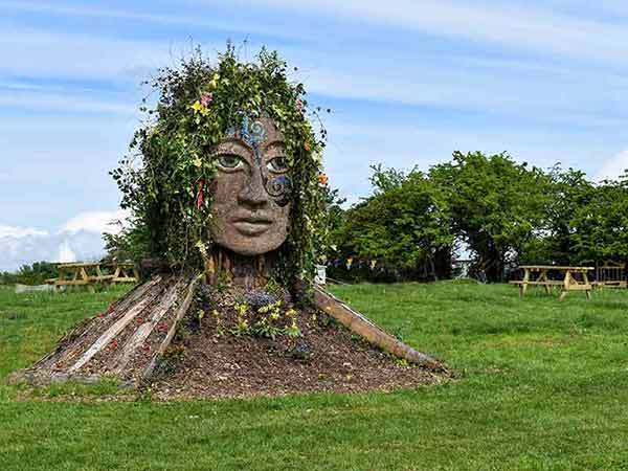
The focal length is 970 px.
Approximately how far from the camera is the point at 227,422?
8.68 meters

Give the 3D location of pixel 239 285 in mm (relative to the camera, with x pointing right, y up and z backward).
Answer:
(-921, -612, -11977)

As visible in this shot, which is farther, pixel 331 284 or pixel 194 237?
pixel 331 284

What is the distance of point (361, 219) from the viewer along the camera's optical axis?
39.3 metres

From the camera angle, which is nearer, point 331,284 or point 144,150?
point 144,150

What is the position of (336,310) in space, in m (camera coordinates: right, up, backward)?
(0.28, -0.94, -12.23)

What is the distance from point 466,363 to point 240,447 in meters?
5.77

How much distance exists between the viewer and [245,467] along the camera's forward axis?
23.3ft

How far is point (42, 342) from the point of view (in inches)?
602

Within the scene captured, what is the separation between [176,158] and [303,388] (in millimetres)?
3102

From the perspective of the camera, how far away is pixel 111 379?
33.8 ft

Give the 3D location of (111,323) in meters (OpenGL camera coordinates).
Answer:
(-2.44, -1.07, -11.73)

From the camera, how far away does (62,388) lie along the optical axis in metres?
10.2

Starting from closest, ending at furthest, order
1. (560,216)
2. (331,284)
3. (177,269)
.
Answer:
(177,269) < (331,284) < (560,216)

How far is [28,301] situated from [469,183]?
21878 millimetres

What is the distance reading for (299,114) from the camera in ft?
39.6

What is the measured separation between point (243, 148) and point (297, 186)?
86cm

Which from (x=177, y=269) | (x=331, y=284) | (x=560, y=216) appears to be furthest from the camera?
(x=560, y=216)

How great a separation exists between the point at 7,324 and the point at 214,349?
7.85 meters

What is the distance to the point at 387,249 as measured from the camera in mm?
37031

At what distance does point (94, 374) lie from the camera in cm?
1053

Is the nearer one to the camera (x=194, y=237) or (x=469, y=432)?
(x=469, y=432)

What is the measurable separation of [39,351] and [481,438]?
8365 mm
